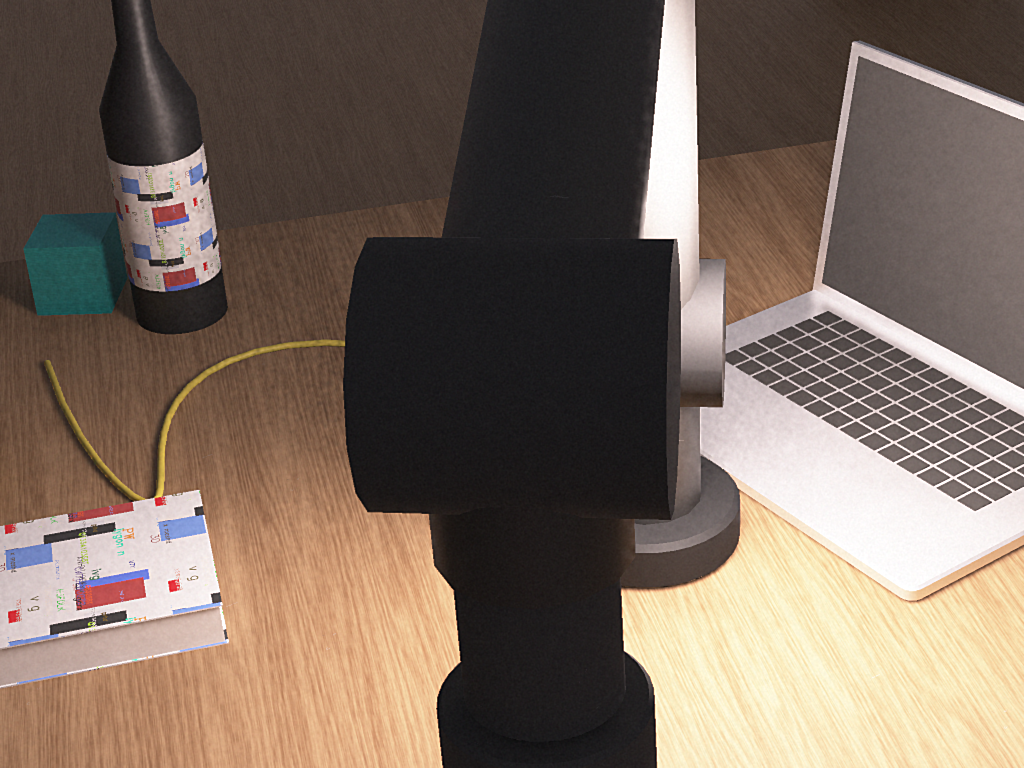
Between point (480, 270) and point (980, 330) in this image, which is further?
point (980, 330)

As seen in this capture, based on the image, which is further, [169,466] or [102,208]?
[102,208]

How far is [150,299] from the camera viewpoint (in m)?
1.542

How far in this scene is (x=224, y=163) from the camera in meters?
3.607

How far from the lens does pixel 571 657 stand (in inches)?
26.03

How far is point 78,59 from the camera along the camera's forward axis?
13.530ft

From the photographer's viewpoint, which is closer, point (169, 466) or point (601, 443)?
point (601, 443)

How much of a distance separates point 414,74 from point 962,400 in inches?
106.13

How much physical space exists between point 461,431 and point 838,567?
0.687 m

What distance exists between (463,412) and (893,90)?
2.980ft

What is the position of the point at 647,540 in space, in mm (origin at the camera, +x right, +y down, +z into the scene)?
(86, 100, 1214)

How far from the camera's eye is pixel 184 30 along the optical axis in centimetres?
424.2

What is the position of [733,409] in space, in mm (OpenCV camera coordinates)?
(161, 19, 1386)

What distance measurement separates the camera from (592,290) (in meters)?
0.597

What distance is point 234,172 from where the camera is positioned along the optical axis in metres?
3.569

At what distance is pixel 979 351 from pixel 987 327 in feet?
0.068

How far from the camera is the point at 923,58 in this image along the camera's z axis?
3861mm
